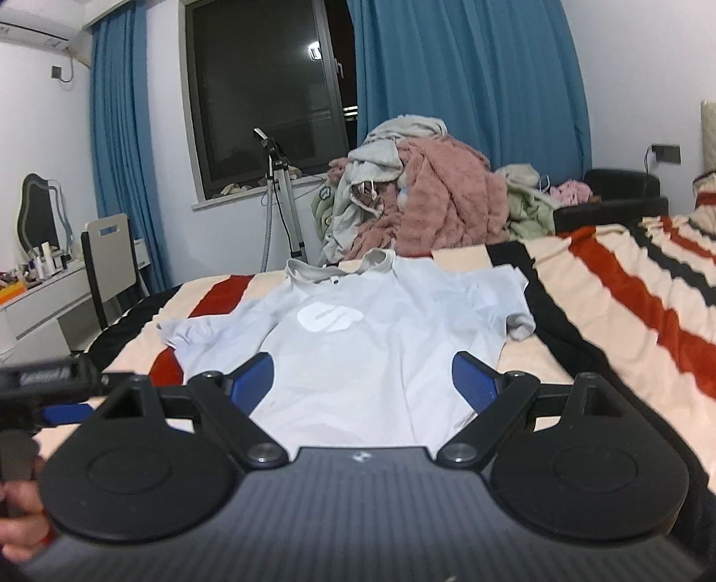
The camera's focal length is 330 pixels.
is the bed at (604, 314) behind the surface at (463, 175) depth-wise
no
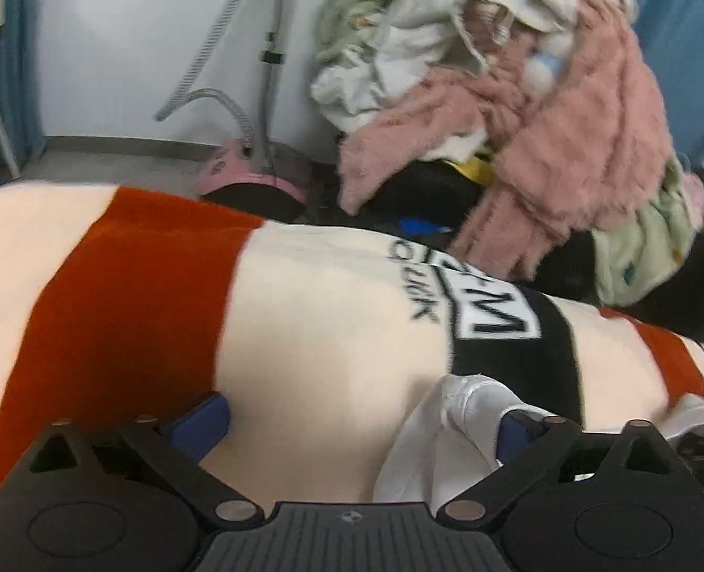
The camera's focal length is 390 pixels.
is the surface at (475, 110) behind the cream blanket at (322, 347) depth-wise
yes
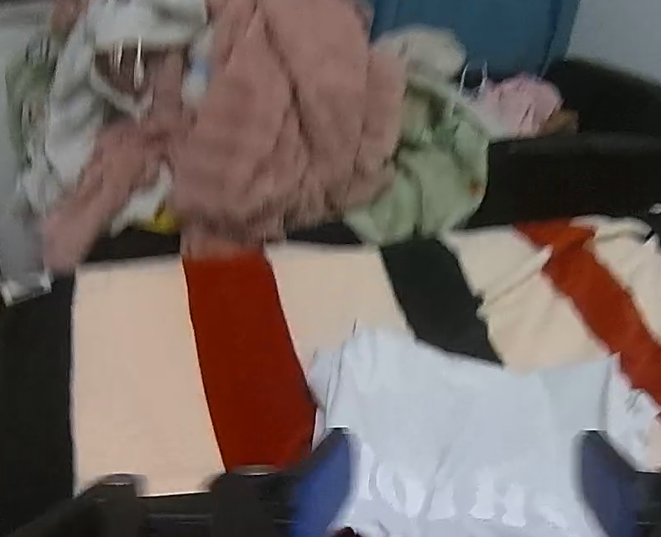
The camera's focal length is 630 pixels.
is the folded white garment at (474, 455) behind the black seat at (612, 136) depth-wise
no
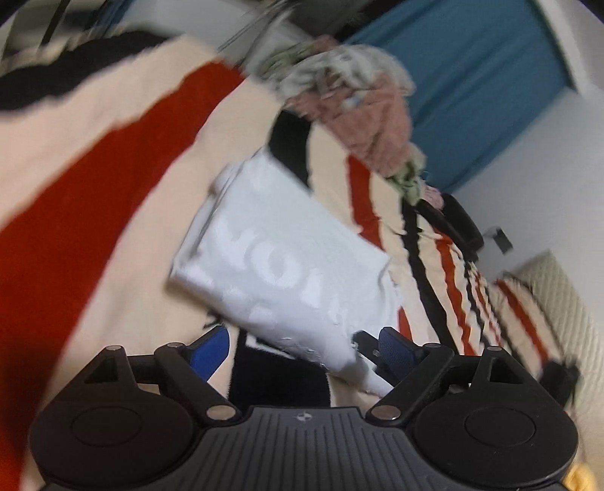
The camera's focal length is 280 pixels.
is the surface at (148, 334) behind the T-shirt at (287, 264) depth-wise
no
